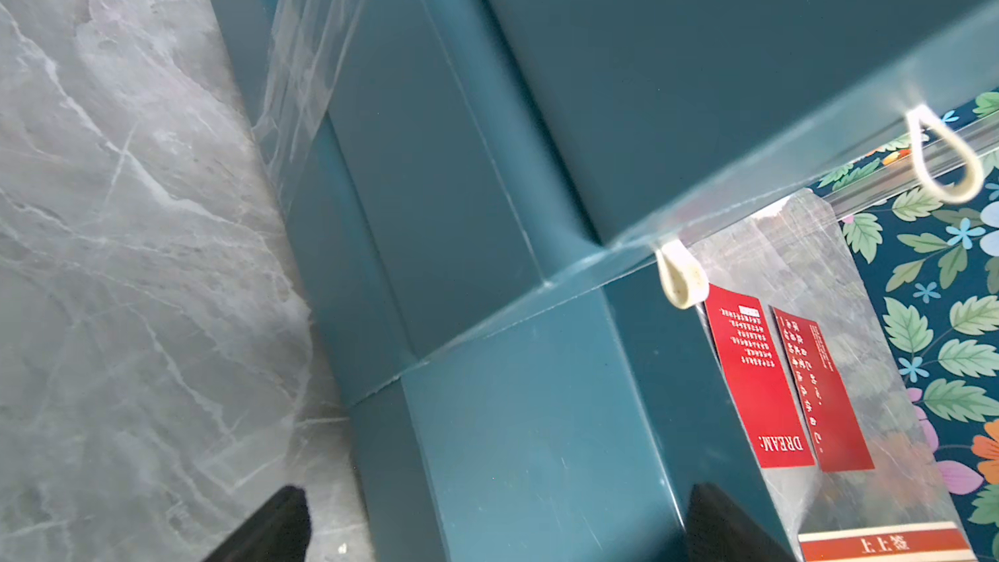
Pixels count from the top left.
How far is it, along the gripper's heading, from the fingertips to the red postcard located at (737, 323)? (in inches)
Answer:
10.5
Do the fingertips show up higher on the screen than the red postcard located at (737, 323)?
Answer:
no
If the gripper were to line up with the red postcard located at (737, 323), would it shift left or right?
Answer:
right
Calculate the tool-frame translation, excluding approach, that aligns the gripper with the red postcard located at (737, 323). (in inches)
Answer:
right 8.2, then down 5.6
